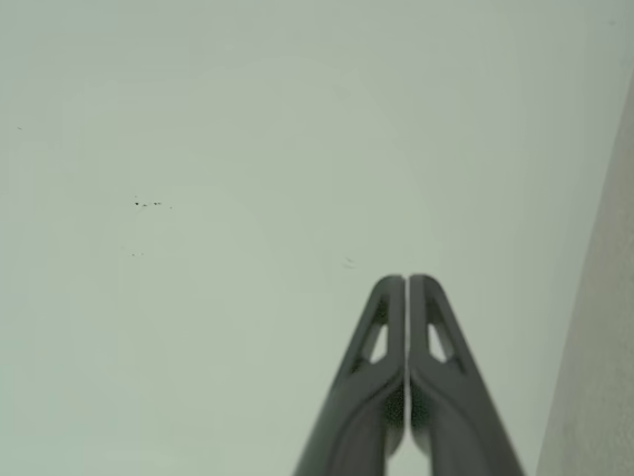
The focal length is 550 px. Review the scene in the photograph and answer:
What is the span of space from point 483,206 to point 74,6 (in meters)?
0.494

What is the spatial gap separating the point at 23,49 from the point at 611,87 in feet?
2.071

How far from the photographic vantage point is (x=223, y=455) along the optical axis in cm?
83.9

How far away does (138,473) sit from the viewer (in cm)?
89.1

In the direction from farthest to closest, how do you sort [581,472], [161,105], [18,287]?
[18,287] > [161,105] > [581,472]

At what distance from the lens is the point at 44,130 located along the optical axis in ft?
2.193

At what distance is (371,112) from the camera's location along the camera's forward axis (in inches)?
24.00

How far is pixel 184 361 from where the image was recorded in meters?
0.775

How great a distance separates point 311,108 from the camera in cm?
61.9

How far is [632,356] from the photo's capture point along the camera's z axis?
0.306 meters

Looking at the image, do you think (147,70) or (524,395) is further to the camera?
(524,395)

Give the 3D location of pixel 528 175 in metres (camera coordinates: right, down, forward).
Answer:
(0.248, -0.075, 0.615)

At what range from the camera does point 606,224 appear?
14.65 inches

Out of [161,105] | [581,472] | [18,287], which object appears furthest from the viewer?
[18,287]

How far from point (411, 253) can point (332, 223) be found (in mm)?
108

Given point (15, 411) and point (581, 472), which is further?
point (15, 411)

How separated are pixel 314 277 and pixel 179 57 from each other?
294 mm

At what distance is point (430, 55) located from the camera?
0.567m

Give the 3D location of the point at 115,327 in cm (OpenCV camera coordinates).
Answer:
(-26.5, 11.9, 76.6)

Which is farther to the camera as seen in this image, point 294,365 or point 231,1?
point 294,365

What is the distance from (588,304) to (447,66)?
297 mm

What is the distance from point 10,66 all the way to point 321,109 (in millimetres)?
340

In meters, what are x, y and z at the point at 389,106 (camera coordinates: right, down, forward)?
(0.081, -0.146, 0.602)
